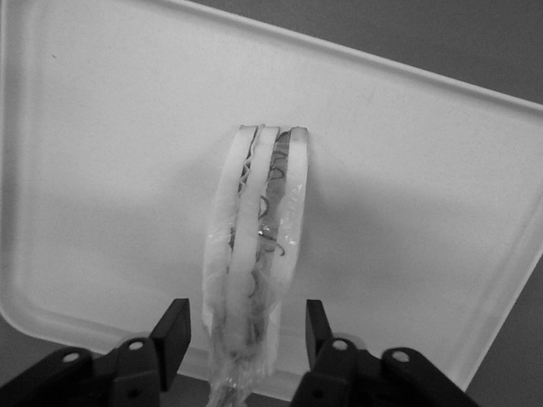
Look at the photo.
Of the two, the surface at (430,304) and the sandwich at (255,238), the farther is the surface at (430,304).
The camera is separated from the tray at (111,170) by 23.3 centimeters.
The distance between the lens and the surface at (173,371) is 13.3 centimeters.
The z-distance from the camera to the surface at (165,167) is 23.1 centimeters.
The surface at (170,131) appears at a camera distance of 22.4 centimeters.
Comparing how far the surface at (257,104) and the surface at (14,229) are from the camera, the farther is the surface at (14,229).
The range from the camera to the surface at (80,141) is 22.9 centimeters.
